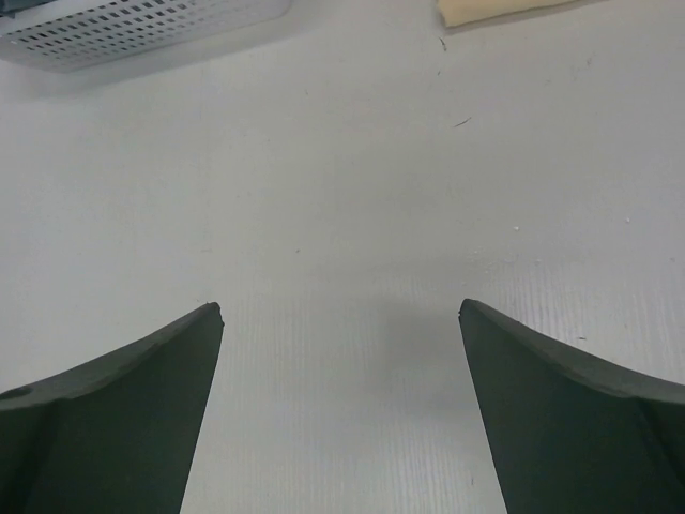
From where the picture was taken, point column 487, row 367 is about 123mm away.
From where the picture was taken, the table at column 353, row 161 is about 332mm away.
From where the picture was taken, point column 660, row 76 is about 282mm away.
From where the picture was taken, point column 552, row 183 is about 291mm away.
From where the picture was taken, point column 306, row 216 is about 336mm away.
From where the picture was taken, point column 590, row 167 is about 286mm away.
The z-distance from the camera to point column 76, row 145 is 415mm.
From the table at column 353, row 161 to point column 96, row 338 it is 278mm.
